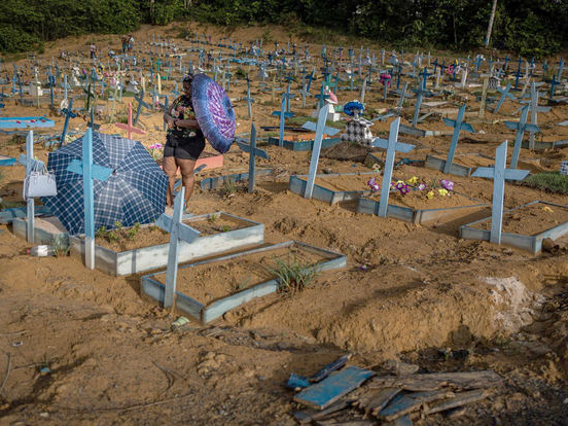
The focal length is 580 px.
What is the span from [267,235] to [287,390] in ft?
12.6

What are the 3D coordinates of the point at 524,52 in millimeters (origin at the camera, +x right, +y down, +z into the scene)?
(14075, -9374, 34033)

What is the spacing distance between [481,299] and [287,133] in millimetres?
9984

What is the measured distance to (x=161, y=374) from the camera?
14.1 ft

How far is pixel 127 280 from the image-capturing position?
6.07m

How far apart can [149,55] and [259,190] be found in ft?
87.5

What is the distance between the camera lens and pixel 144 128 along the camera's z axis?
14.6 m

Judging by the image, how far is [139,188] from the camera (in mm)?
7109

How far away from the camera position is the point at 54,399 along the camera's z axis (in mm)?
3834

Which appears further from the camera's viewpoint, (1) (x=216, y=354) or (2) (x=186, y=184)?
(2) (x=186, y=184)

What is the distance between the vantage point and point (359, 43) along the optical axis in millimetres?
37827

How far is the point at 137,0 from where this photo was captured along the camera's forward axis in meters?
44.8

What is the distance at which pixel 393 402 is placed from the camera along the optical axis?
3852 millimetres

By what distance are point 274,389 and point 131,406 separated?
99 cm

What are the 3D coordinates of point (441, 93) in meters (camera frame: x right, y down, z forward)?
(6.17, -4.68, 22.65)

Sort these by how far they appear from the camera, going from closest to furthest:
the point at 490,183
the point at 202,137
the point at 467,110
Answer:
the point at 202,137 → the point at 490,183 → the point at 467,110

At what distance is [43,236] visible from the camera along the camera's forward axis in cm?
683

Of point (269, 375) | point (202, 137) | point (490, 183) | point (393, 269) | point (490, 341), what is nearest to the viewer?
point (269, 375)

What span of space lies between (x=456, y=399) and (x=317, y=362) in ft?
3.51

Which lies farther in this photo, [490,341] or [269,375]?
[490,341]

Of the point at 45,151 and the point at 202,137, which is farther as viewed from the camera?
the point at 45,151

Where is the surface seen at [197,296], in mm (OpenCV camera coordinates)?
(-865, 834, 5746)

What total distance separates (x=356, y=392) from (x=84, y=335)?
7.58 ft
